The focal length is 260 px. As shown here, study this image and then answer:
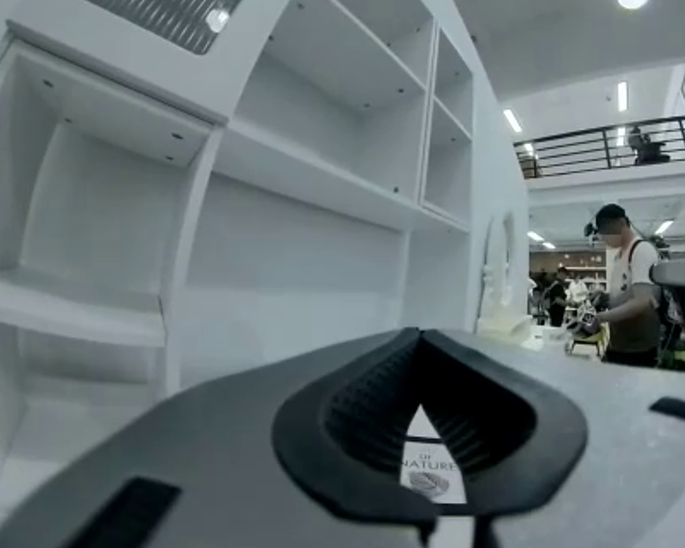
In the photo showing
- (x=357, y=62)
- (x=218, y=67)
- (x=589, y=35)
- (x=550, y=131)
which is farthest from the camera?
(x=550, y=131)

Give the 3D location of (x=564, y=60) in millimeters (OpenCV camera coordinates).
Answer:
(3230, -3166, 2069)

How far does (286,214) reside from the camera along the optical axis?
0.630m

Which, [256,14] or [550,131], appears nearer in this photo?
[256,14]

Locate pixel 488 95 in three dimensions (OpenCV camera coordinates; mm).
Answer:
(993, -1259, 1335)

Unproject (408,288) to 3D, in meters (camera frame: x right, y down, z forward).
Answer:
(0.227, 0.056, 0.904)

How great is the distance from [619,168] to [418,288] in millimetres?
4243

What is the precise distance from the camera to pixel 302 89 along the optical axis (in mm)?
575

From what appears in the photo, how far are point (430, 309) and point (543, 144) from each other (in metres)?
4.743

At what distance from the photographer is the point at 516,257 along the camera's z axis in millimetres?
1661

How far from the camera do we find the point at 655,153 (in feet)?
5.822

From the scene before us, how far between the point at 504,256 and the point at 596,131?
379.0 cm

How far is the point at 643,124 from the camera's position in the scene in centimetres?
181.0

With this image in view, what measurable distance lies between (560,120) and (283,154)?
5.378 meters

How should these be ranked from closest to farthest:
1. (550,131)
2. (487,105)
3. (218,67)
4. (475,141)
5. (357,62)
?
(218,67)
(357,62)
(475,141)
(487,105)
(550,131)

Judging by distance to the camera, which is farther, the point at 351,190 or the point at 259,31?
the point at 351,190

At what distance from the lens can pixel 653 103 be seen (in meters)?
1.666

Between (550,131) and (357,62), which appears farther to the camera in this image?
(550,131)

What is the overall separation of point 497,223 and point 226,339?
4.983 ft

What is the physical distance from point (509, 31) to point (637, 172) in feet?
10.751

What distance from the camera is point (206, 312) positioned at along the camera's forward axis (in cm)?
55.6

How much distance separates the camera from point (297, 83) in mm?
562

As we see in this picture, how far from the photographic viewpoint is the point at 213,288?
558 millimetres
